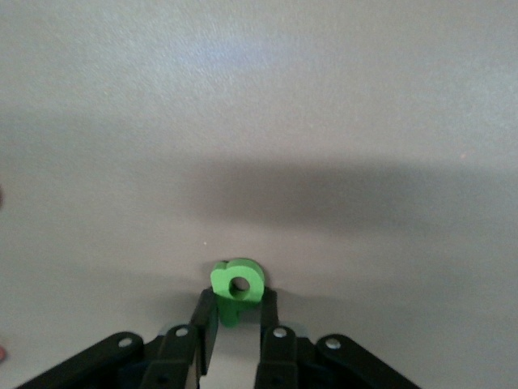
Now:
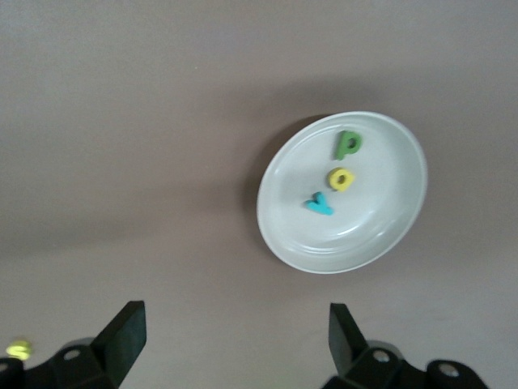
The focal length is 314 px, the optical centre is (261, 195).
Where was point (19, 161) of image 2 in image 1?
[309, 187]
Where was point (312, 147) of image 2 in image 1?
out of view
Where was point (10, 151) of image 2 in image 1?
[307, 164]
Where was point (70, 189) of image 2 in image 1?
[367, 266]
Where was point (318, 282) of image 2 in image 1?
out of view
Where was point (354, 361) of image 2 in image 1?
on the gripper
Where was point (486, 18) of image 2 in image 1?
out of view
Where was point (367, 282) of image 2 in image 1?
out of view
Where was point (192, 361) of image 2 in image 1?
out of view
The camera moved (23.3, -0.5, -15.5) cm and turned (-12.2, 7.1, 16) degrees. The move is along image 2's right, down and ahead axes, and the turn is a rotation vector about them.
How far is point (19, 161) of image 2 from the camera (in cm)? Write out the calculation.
Match in image 1: (309, 187)
Lens distortion: small
With the camera's turn undone = (309, 187) rotated by (12.2, -7.1, -16) degrees = (257, 112)
Disparity in x = 257 - 19 = 238 px
Pixels from centre = 257 - 261 = -4 px
Depth = (focal length * move right - pixels from centre * move ahead) / disparity = (314 * 23.3 - (-4) * (-15.5)) / 238 = (7316.2 - 62) / 238 = 7254.2 / 238 = 30.5 cm
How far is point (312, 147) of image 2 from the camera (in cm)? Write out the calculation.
Match in image 1: out of view, so can't triangulate
Estimated depth: about 33.9 cm
